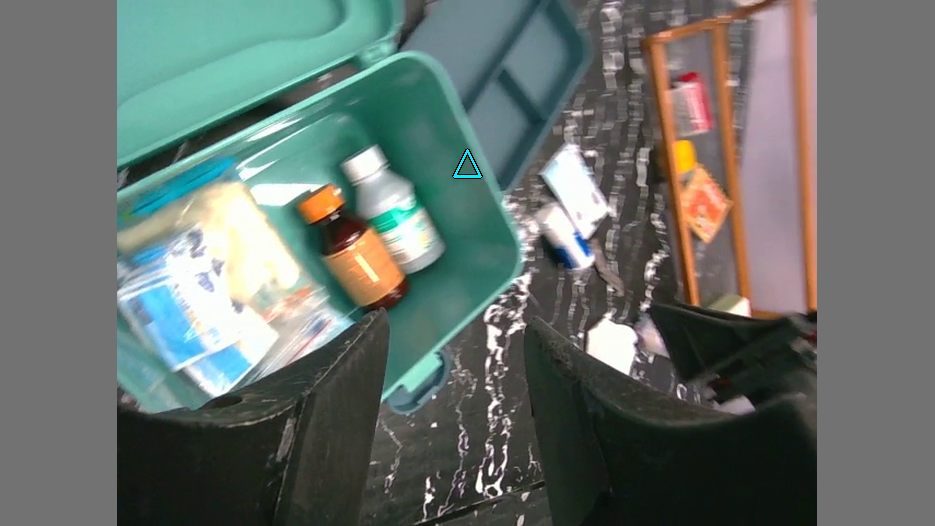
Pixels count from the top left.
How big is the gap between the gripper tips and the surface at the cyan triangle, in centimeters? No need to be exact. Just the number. 16
